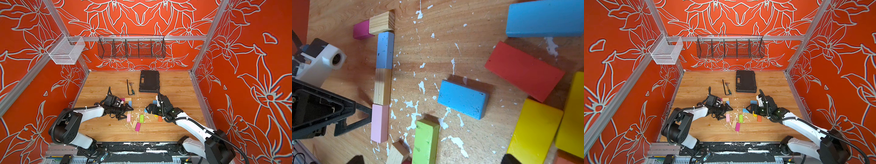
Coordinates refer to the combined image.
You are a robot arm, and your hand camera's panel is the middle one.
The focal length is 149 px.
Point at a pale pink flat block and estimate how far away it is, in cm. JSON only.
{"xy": [379, 123], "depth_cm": 25.9}
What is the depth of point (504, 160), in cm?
9.3
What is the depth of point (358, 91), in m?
0.33
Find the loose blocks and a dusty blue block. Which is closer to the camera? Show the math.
Loose blocks: at (463, 98), depth: about 17.3 cm
Dusty blue block: at (385, 49), depth: about 26.2 cm
Depths: 17.3 < 26.2
Closer to the camera: loose blocks
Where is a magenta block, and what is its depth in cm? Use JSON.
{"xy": [361, 30], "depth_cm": 31.2}
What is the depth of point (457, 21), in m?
0.20
